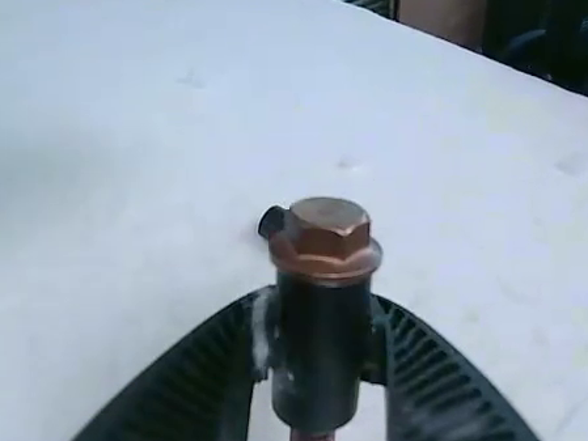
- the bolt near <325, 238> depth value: 4.4 inches.
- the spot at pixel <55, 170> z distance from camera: 12.8 inches.
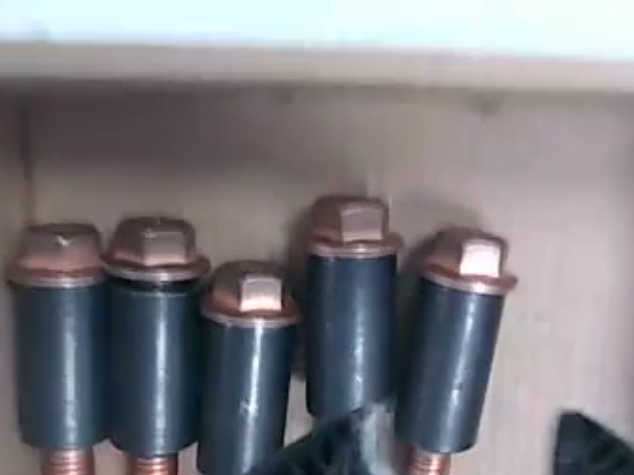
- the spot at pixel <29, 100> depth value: 7.4 inches.
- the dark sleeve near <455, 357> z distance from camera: 6.6 inches.
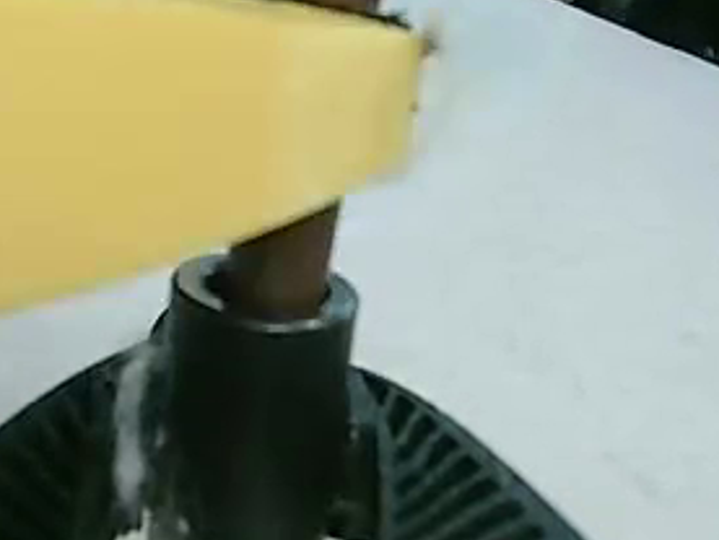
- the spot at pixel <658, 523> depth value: 11.3 inches.
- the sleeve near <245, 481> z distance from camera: 4.8 inches.
